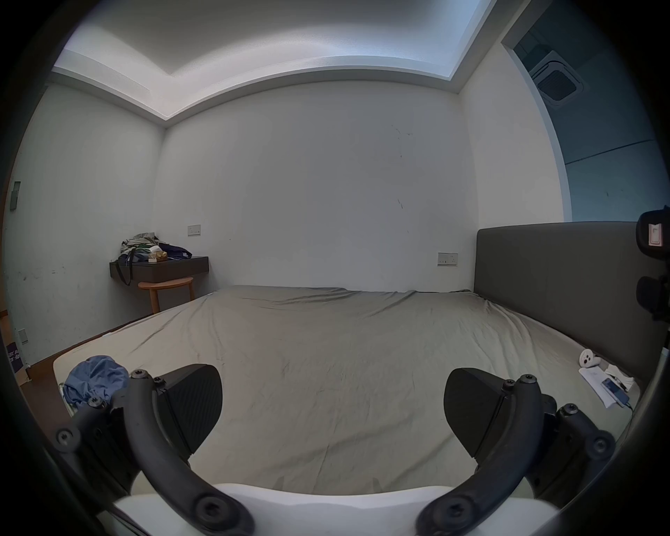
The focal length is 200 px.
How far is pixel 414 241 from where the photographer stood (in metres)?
1.398

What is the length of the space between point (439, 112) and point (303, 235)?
1618 mm

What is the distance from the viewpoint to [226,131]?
140.9 centimetres

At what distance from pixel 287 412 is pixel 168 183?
2.428 meters

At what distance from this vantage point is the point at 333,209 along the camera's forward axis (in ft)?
4.673

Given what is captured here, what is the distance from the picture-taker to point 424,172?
4.335ft

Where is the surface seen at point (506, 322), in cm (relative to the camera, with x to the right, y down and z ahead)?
(85.7, 26.5, 72.9)

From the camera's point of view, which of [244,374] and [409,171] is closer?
[244,374]

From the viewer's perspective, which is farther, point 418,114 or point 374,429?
point 418,114

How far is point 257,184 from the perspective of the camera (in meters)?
1.451

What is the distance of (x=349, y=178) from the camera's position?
4.537ft

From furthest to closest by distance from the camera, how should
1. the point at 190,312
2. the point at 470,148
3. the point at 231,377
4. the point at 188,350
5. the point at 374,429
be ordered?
the point at 470,148 > the point at 190,312 > the point at 188,350 > the point at 231,377 > the point at 374,429

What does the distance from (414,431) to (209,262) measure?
187.8 centimetres

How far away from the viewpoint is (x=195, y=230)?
155.9 cm

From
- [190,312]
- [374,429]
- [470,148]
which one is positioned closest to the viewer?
[374,429]

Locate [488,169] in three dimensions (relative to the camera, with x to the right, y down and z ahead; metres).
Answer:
(1.163, -0.764, 1.093)

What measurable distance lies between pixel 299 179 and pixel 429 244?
110.4 centimetres

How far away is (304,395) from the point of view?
0.407m

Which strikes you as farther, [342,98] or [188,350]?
[342,98]

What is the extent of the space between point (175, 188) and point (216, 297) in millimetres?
1403

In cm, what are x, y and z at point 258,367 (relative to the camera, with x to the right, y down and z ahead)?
(-22.2, 28.4, 50.1)

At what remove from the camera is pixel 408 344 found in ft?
2.144

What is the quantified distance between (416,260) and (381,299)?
17.60 inches
